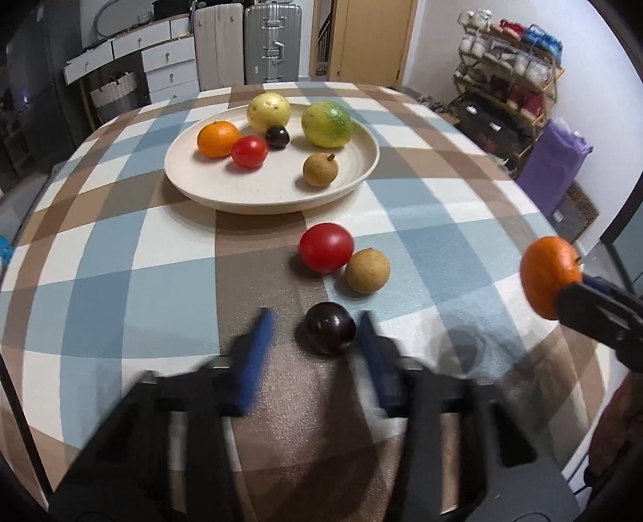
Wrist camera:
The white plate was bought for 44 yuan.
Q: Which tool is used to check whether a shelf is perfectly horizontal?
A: A spirit level
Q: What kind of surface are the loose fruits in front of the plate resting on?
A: A checked tablecloth
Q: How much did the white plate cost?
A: The white plate cost 44 yuan.
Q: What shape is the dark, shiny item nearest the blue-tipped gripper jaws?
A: Round, like a ball
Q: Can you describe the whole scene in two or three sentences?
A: A table with a checked cloth holds a white plate of small fruits and vegetables, with a few more lying on the cloth in front of it. Black gripper jaws with blue tips reach in from the bottom, and another gripper on the right is by an orange fruit. Behind the table are suitcases, white drawers and a rack of shoes.
Q: Does pixel (x=429, y=99) appear closer to the camera than pixel (x=356, y=129) in this picture? Return a boolean.
A: false
